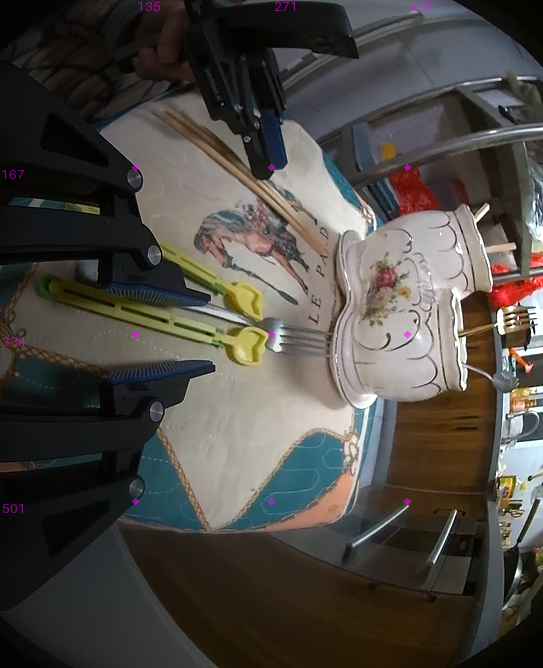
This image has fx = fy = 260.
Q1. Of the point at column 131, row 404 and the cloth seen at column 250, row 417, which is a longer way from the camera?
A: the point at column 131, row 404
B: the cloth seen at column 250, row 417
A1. B: the cloth seen at column 250, row 417

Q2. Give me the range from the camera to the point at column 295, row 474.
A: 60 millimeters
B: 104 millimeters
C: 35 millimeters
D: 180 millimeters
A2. D: 180 millimeters

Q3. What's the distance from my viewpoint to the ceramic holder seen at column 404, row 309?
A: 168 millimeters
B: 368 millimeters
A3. A: 168 millimeters

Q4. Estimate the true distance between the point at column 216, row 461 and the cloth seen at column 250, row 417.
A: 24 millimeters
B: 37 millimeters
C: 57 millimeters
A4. B: 37 millimeters

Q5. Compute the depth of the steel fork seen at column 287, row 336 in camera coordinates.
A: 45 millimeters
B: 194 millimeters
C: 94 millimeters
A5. B: 194 millimeters

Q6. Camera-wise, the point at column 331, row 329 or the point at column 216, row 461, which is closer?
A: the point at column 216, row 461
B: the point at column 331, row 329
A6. A: the point at column 216, row 461

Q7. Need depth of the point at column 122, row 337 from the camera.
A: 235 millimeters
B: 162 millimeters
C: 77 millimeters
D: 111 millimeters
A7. D: 111 millimeters

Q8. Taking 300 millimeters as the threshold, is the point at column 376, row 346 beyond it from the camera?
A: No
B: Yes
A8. A: No

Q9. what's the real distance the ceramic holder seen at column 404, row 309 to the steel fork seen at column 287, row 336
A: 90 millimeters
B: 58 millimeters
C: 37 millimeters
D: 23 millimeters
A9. A: 90 millimeters

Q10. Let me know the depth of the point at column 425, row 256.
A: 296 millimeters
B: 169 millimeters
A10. B: 169 millimeters

